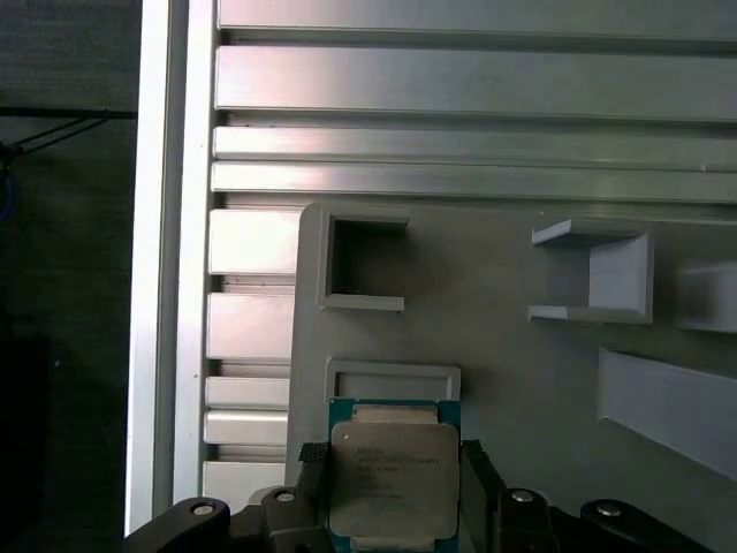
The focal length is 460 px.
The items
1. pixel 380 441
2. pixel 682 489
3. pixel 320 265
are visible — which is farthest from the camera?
pixel 682 489

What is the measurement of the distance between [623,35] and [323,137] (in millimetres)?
155

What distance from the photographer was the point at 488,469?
0.134 meters

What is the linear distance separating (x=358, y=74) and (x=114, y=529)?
121.7 centimetres

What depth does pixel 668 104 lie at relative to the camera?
219 millimetres

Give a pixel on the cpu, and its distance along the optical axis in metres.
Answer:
(394, 477), 0.149 metres

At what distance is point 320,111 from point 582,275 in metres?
0.145

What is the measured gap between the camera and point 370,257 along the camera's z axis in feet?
0.692

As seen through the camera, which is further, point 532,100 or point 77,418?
point 77,418

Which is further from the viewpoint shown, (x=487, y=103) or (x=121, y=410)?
(x=121, y=410)

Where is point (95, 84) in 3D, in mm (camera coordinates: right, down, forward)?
(-656, -475, 1093)

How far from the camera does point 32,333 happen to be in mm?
1061

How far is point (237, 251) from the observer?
0.218 m

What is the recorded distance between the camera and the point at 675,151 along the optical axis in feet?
0.719

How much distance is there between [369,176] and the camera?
219 mm

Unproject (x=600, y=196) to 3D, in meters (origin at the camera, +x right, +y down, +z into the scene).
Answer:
(0.113, -0.041, 0.219)

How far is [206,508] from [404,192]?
0.157 meters

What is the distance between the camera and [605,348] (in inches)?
8.24
